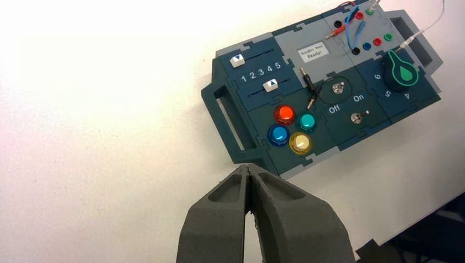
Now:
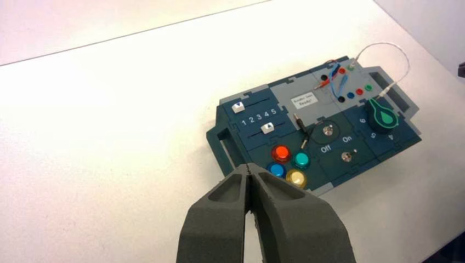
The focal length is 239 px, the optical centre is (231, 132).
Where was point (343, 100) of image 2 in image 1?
[358, 52]
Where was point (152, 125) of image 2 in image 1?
[140, 80]
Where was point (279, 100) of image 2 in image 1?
[285, 52]
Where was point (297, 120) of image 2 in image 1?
[304, 76]
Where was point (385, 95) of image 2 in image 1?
[406, 46]
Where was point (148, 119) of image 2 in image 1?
[136, 73]
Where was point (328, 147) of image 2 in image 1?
[337, 107]
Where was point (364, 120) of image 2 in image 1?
[379, 76]
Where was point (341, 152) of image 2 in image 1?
[351, 112]
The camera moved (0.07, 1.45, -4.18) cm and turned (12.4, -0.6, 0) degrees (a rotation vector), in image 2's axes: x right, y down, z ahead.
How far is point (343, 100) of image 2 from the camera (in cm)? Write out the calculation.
In image 1: (358, 52)
Lens distortion: small
Corrected for the turn = (358, 52) rotated by (-12.4, 0.6, 0) degrees = (355, 106)
Shift in x = 355 − 343 = 12 px
Pixels from centre = 355 − 231 = 124 px
Depth = (focal length × move right − pixels from centre × move ahead) ÷ shift = (239 × 0.07 − 124 × (-4.18)) ÷ 12 = (16.73 − (-518.32)) ÷ 12 = 535.05 ÷ 12 = 44.6 cm
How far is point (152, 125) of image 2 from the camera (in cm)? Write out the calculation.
In image 1: (140, 80)
Lens distortion: small
Corrected for the turn = (140, 80) rotated by (-12.4, 0.6, 0) degrees = (145, 133)
Shift in y = 133 − 125 = 8 px, too small to triangulate
Depth by eye ≈ 48.7 cm
